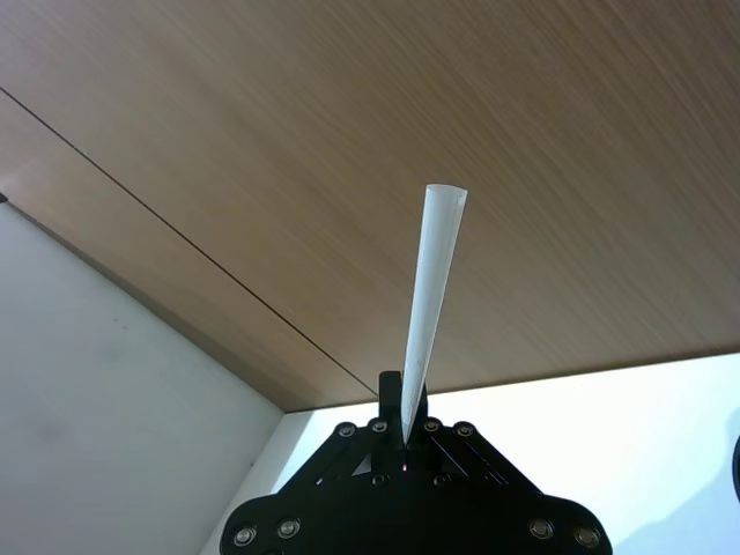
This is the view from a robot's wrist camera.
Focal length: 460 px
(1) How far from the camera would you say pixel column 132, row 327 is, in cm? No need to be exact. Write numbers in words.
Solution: eighty-four centimetres
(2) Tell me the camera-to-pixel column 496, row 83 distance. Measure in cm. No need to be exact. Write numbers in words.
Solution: twenty-seven centimetres
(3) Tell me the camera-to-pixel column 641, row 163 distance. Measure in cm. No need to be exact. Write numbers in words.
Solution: twenty-seven centimetres
